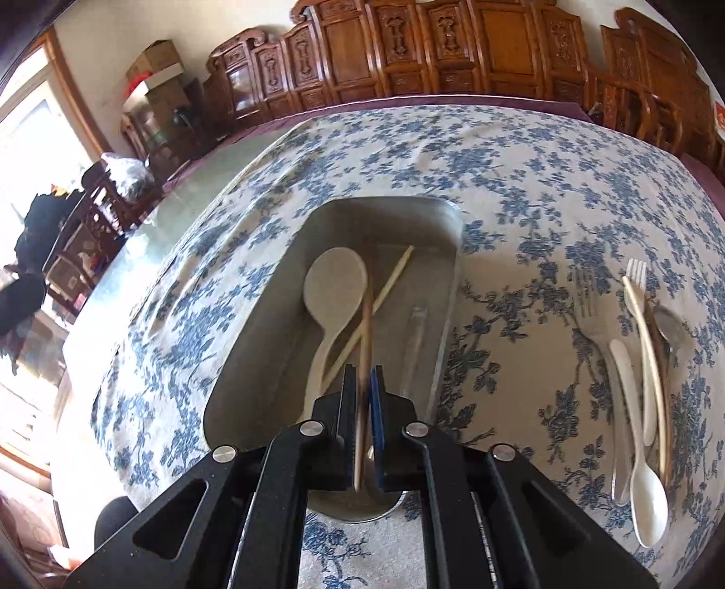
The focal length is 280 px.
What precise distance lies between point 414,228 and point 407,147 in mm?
232

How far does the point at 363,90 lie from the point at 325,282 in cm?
126.3

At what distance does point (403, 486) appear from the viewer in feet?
0.216

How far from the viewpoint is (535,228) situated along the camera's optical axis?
222 mm

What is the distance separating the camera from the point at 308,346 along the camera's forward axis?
211 mm

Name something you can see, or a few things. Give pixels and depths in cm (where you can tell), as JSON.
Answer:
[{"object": "metal tray", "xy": [447, 226], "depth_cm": 19.8}, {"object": "clear plastic utensil", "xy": [415, 335]}, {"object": "metal spoon", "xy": [670, 324]}, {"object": "light chopstick", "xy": [389, 282], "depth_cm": 22.2}, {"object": "cream fork", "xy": [640, 275]}, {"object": "white plastic spoon", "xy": [639, 458]}]

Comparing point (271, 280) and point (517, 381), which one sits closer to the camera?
point (517, 381)

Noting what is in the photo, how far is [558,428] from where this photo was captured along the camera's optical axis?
129mm

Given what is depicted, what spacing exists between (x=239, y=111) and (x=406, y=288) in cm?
178.8

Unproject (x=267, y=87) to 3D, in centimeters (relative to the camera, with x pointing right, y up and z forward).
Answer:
(-51.8, 121.3, 113.2)

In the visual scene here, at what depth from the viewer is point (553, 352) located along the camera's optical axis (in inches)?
6.20

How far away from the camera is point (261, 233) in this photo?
32.6cm

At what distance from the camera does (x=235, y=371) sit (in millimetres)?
161

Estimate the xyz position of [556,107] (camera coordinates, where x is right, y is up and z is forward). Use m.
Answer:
(0.734, 0.747, 0.647)

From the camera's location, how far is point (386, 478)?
0.066m

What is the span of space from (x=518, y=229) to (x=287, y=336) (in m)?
0.227

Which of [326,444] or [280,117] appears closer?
[326,444]

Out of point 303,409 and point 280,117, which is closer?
point 303,409
